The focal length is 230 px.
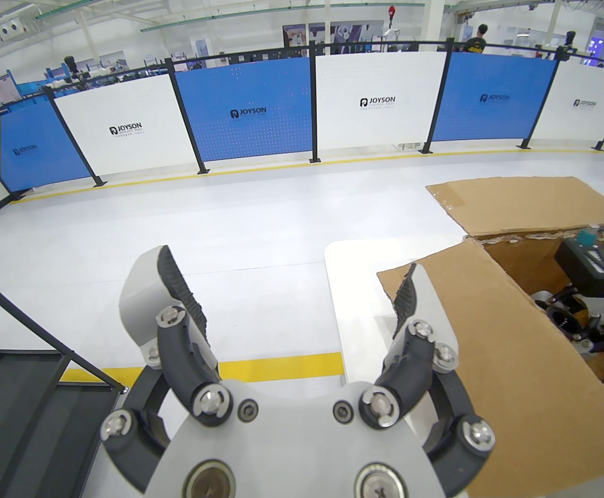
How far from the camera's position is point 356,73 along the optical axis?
2187 millimetres

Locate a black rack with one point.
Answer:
(37, 405)

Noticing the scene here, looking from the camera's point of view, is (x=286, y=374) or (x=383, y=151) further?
(x=383, y=151)

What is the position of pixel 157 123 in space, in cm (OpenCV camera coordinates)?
(-144.0, -139.2, 235.4)

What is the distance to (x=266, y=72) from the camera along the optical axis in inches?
84.89

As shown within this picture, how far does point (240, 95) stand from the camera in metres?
2.258

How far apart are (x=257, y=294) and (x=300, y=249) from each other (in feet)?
1.422

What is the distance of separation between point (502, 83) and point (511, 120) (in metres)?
0.471

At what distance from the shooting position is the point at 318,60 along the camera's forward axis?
211.4 centimetres

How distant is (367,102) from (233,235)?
2036mm

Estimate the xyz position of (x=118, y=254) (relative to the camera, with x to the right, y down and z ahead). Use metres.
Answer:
(-1.266, 0.014, 1.610)

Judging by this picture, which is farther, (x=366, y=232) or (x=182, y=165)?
(x=182, y=165)

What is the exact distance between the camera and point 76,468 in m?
0.684

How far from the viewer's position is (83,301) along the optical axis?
4.290ft

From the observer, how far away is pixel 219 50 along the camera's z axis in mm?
7136

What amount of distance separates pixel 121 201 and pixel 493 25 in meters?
11.118

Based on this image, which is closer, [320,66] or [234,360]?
[234,360]

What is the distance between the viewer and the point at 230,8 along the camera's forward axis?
6517 millimetres
